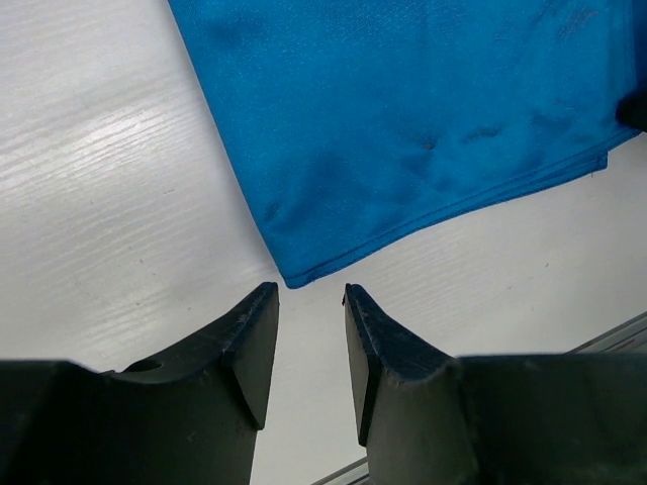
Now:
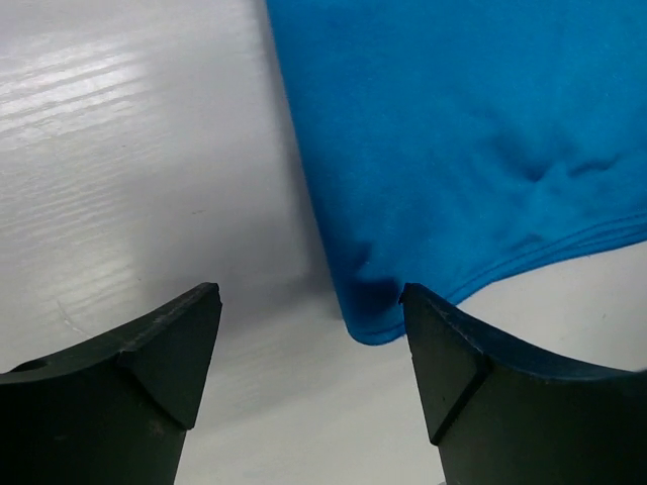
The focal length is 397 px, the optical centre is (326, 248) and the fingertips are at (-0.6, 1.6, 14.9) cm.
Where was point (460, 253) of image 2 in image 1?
[373, 215]
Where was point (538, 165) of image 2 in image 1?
[429, 135]
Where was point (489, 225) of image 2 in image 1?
[394, 190]
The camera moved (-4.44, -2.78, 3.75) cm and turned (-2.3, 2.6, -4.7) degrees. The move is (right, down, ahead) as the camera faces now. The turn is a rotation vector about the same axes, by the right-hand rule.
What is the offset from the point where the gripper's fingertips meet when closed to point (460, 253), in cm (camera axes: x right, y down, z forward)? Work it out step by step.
Same point in image 1: (373, 215)
Lens distortion: small
With the camera's turn undone = (373, 215) rotated by (2.3, -2.6, 4.7) degrees = (358, 202)
Parallax in x = 358 - 460 = -102 px
Pixels from centre = 358 - 326 = 32 px
Depth = (focal length × move right - pixels from centre × move ahead) / parallax = (397 × (-4.44) - 32 × 3.75) / (-102) = (-1762.68 - 120) / (-102) = -1882.68 / (-102) = 18.5 cm
Right of the camera = (x - centre x) × depth / focal length = (460 - 326) × 18.5 / 397 = 6.2 cm
Down from the camera = (y - centre y) × depth / focal length = (253 - 248) × 18.5 / 397 = 0.2 cm
From the fingertips = (right, down, depth) - fingertips = (6.2, 0.2, 18.5) - (-0.6, 1.6, 14.9) = (6.8, -1.4, 3.6) cm
Between the fingers? no
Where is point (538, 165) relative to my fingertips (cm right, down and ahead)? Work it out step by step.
Same point in image 1: (429, 135)
Lens distortion: small
With the camera's turn undone = (429, 135) rotated by (2.3, -2.6, 4.7) degrees = (421, 127)
Parallax in x = 421 - 538 = -117 px
Pixels from centre = 421 - 326 = 95 px
Depth = (focal length × move right - pixels from centre × move ahead) / parallax = (397 × (-4.44) - 95 × 3.75) / (-117) = (-1762.68 - 356.25) / (-117) = -2118.93 / (-117) = 18.1 cm
Right of the camera = (x - centre x) × depth / focal length = (538 - 326) × 18.1 / 397 = 9.7 cm
Down from the camera = (y - centre y) × depth / focal length = (165 - 248) × 18.1 / 397 = -3.8 cm
From the fingertips = (right, down, depth) - fingertips = (9.7, -3.8, 18.1) - (-0.6, 1.6, 14.9) = (10.3, -5.4, 3.2) cm
Between the fingers? no
